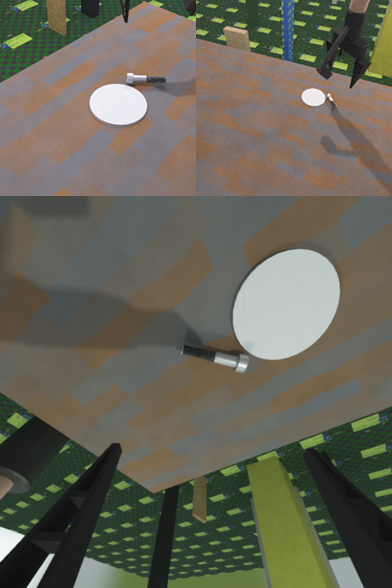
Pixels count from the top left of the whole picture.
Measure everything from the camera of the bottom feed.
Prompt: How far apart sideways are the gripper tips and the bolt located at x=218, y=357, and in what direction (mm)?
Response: 12 millimetres right

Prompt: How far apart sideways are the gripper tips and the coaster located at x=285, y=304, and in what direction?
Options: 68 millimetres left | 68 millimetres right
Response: 68 millimetres right

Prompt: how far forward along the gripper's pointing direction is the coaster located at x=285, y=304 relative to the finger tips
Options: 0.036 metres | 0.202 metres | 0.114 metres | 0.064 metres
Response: 0.114 metres

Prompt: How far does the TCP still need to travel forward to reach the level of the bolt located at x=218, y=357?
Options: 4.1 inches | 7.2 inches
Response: 4.1 inches

